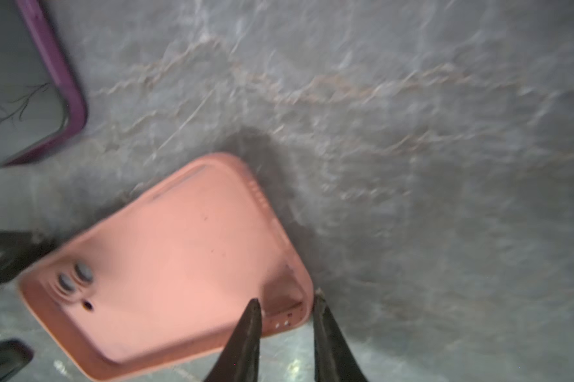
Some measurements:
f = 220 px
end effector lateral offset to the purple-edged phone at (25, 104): Left 12 cm.
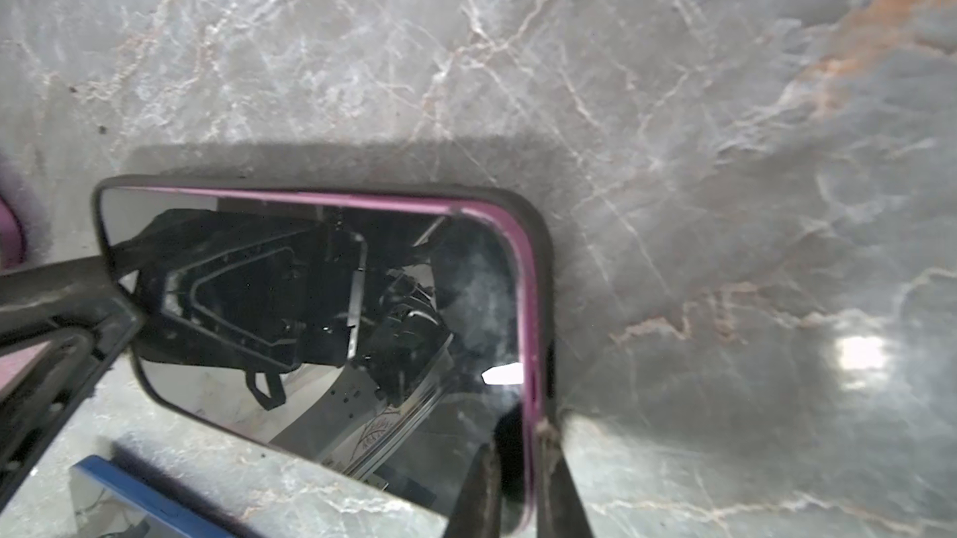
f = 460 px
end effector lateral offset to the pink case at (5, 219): Left 20 cm.
